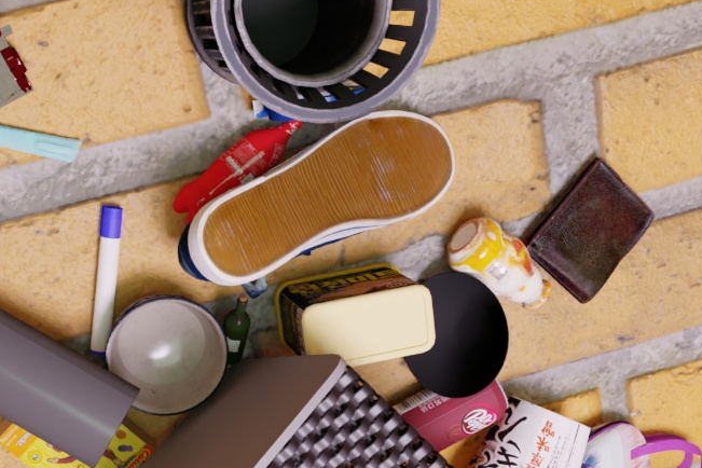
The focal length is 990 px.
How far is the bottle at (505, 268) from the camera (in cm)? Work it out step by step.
Edges: (452, 234), (550, 294)
True size ≈ 11.4 cm
Size in the image = √((550 - 452)² + (294 - 234)²) = 115 px
Depth = focal length × true size / size in the image = 990 × 11.4 / 115 = 98.1 cm
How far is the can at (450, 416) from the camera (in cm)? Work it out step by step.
Edges: (413, 427), (500, 384)
True size ≈ 9.9 cm
Size in the image = √((500 - 413)² + (427 - 384)²) = 97 px
Depth = focal length × true size / size in the image = 990 × 9.9 / 97 = 101.0 cm
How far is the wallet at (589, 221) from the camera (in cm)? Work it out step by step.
Edges: (629, 187), (549, 274)
True size ≈ 12.1 cm
Size in the image = √((629 - 549)² + (274 - 187)²) = 118 px
Depth = focal length × true size / size in the image = 990 × 12.1 / 118 = 101.5 cm
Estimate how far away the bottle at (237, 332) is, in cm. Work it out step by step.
Edges: (244, 293), (228, 364)
True size ≈ 6.9 cm
Size in the image = √((244 - 228)² + (364 - 293)²) = 73 px
Depth = focal length × true size / size in the image = 990 × 6.9 / 73 = 93.6 cm
